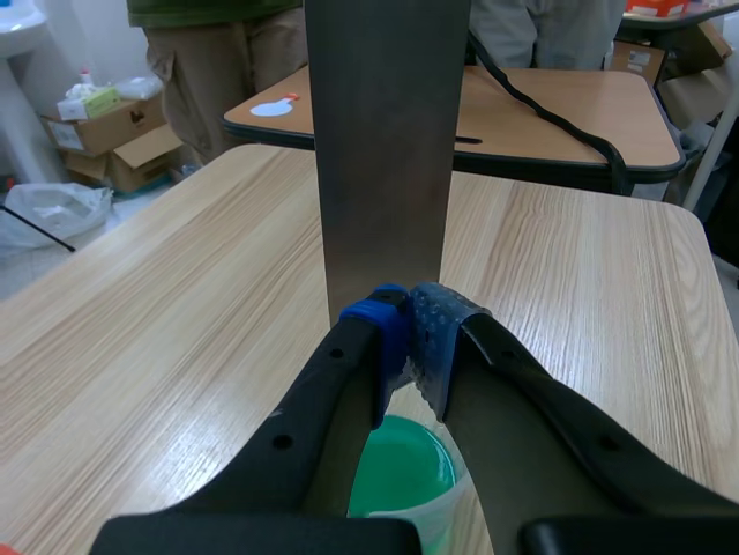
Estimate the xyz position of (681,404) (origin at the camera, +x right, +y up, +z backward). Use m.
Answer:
(0.210, -0.079, -0.305)

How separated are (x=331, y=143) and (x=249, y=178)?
1.481ft

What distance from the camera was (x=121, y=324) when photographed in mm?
378

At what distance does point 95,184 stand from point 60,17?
0.630 meters

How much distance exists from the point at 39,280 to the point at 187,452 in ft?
0.879

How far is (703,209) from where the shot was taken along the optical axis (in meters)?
1.454

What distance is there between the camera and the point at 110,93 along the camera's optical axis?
1777mm

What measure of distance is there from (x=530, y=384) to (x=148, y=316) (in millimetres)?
376

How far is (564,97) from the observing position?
75.5 centimetres

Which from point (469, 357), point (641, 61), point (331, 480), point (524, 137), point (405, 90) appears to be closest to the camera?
point (331, 480)

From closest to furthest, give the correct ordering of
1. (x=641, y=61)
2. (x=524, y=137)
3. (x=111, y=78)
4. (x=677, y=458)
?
(x=677, y=458) < (x=524, y=137) < (x=641, y=61) < (x=111, y=78)

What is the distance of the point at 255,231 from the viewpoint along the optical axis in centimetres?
48.0

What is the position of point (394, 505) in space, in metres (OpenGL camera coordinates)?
(0.012, -0.118, -0.244)

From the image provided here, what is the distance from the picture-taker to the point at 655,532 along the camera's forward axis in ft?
0.148

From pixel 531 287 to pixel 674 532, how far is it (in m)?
0.371

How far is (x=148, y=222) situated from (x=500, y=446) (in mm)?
507

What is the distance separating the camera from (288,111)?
73.3 cm

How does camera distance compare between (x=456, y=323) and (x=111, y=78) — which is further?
(x=111, y=78)

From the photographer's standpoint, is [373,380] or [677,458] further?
[677,458]

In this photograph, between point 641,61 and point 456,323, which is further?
point 641,61

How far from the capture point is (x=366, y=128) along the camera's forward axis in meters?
0.146

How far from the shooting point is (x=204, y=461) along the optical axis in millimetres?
282

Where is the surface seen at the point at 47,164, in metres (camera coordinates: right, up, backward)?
(-1.347, 0.509, -1.861)
